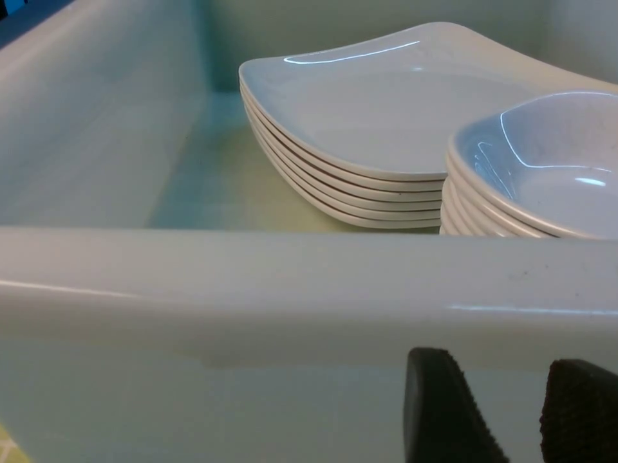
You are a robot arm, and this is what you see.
- So how far away from us is point (x=22, y=247) in this picture?
- 13.1 centimetres
- Length of the straight line joining point (x=210, y=260) and point (x=338, y=177)?
- 21.8 centimetres
- what's the real distance point (x=17, y=208) to point (x=196, y=119)
- 30.4 centimetres
- Report the depth value at point (x=329, y=412).
- 17.1 centimetres
- Which of these two is further from the camera: point (x=610, y=250), point (x=196, y=119)?
- point (x=196, y=119)
- Tell me the distance from the viewpoint to point (x=17, y=208).
- 25.2 centimetres
- Okay, point (x=338, y=177) versus point (x=210, y=260): which one's closer to the camera?
- point (x=210, y=260)
